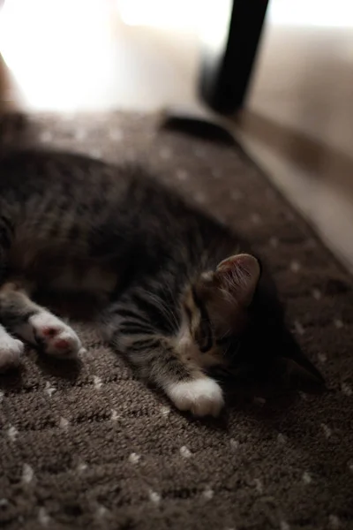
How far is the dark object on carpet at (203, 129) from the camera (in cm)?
76.9
